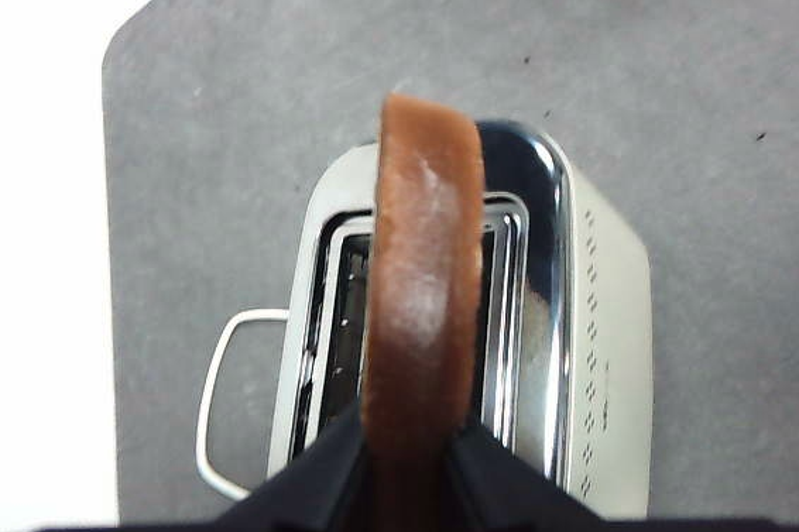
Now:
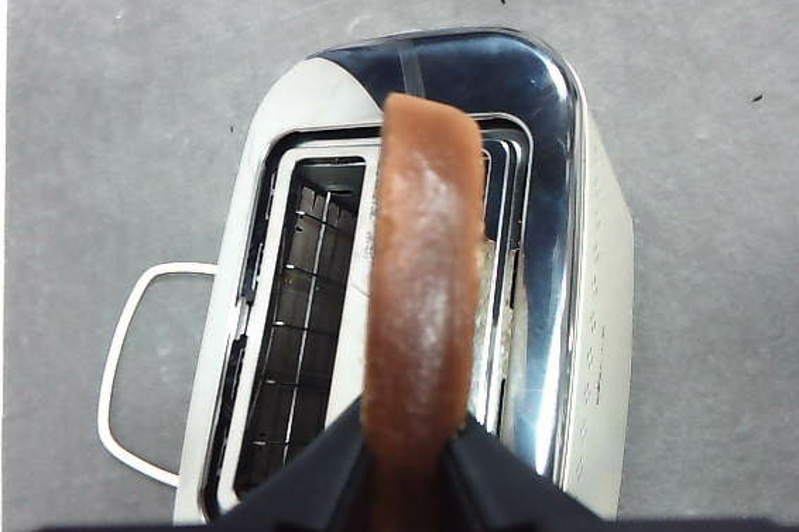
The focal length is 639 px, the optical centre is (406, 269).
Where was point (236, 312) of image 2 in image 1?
[303, 362]
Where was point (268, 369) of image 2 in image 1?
[331, 406]
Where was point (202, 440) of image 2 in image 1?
[280, 468]
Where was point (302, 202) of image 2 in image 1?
[352, 267]
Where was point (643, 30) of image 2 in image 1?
[652, 80]
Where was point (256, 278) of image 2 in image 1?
[317, 333]
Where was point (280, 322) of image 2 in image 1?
[339, 368]
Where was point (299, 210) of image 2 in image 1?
[350, 274]
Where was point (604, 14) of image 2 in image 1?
[617, 68]
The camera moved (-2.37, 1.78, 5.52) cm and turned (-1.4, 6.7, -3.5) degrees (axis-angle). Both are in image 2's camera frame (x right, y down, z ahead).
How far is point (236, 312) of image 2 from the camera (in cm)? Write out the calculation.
In image 1: (303, 362)
Lens distortion: small
Without the rotation = (303, 362) rotated by (1.4, -6.7, 3.5) degrees = (220, 339)
Parallax in y = 339 − 312 = 27 px
Pixels from centre = 339 − 269 = 70 px
Depth = (focal length × move down − pixels from centre × move ahead) ÷ parallax = (639 × 1.78 − 70 × 5.52) ÷ 27 = (1137.42 − 386.4) ÷ 27 = 751.02 ÷ 27 = 27.8 cm
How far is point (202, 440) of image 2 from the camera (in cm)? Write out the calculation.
In image 1: (280, 468)
Lens distortion: small
Without the rotation = (280, 468) rotated by (1.4, -6.7, 3.5) degrees = (190, 446)
Parallax in x = 190 − 202 = -12 px
Pixels from centre = 190 − 406 = -216 px
Depth = (focal length × move right − pixels from centre × move ahead) ÷ parallax = (639 × (-2.37) − (-216) × 5.52) ÷ (-12) = (-1514.43 − (-1192.32)) ÷ (-12) = -322.11 ÷ (-12) = 26.8 cm
